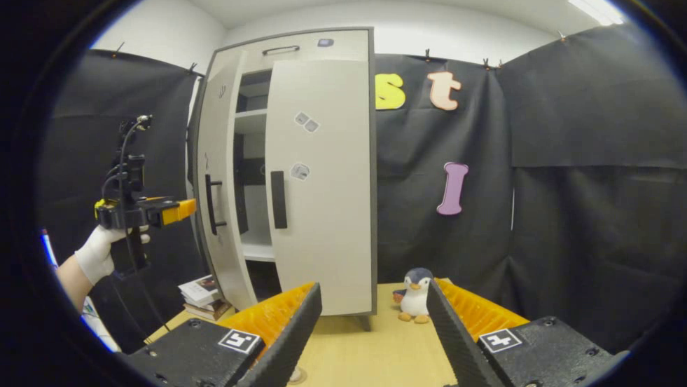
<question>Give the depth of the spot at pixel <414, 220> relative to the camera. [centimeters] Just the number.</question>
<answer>109.0</answer>
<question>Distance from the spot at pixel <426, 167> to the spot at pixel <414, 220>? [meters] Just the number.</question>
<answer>0.309</answer>
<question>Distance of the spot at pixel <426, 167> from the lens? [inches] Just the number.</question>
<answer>41.5</answer>
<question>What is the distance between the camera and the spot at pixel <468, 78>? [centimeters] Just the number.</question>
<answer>96.1</answer>
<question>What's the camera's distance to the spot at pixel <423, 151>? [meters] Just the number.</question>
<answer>1.051</answer>
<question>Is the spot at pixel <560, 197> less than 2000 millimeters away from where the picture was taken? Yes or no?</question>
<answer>yes</answer>
